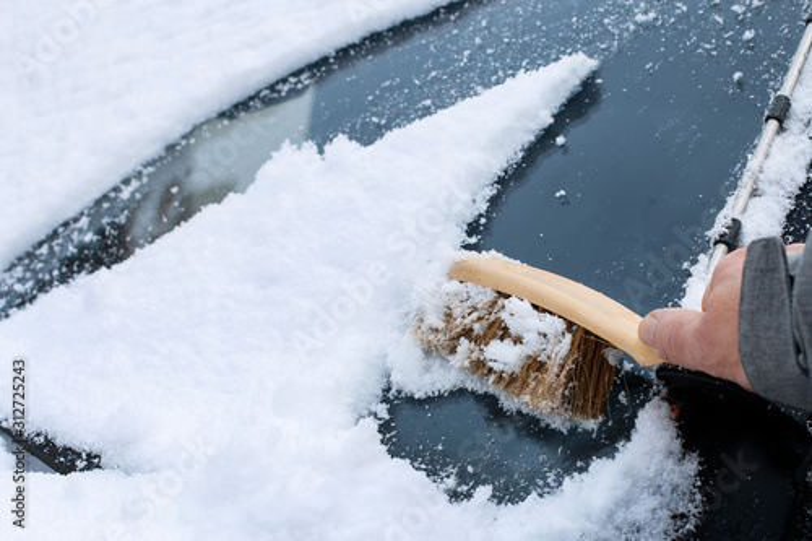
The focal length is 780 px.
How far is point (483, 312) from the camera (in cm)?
53.7
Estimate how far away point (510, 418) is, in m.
0.51
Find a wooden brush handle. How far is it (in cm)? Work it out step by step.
Position in the image: (561, 301)
Edges: (460, 260), (661, 359)
Size in the image = sqrt((661 - 460)^2 + (359 - 260)^2) = 224 px
Physical size: about 14.2 cm
Distance from the camera = focal length * physical size / size in the image = 780 * 14.2 / 224 = 49.4 cm
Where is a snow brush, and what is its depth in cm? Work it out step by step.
Position in the image: (533, 333)
Edges: (426, 304), (660, 363)
Size in the image = sqrt((660 - 426)^2 + (363 - 304)^2) = 241 px
Physical size: about 15.8 cm
Distance from the camera = focal length * physical size / size in the image = 780 * 15.8 / 241 = 51.1 cm
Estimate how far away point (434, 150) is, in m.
0.62
